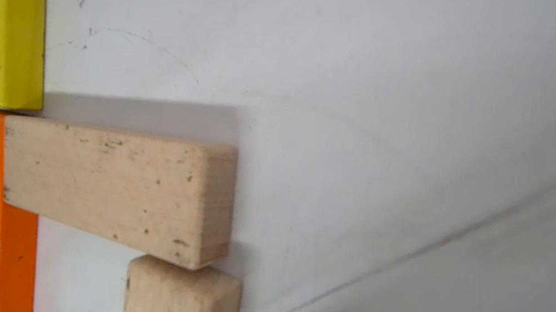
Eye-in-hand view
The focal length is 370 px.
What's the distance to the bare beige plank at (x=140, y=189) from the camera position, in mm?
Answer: Depth: 96 millimeters.
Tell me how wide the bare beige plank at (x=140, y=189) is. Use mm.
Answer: That'd be about 28 millimeters.
